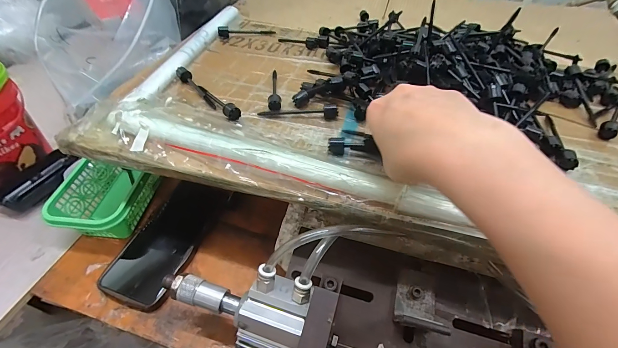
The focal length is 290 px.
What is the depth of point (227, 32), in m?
0.449
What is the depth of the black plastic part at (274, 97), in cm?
34.8
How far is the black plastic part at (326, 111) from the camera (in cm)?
32.1
